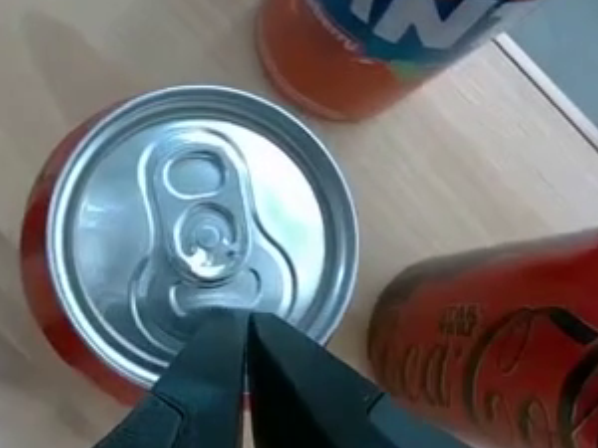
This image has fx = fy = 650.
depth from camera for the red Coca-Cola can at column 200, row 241 11.8 centimetres
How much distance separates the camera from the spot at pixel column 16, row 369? 24.7 centimetres
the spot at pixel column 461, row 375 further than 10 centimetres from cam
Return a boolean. True
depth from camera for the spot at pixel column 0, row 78 21.8 centimetres
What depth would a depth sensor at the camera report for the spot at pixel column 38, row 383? 24.9 centimetres
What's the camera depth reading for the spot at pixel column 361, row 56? 19.4 centimetres
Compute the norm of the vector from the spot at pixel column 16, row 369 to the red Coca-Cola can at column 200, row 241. 17.0 centimetres
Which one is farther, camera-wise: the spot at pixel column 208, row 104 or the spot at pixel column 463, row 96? The spot at pixel column 463, row 96
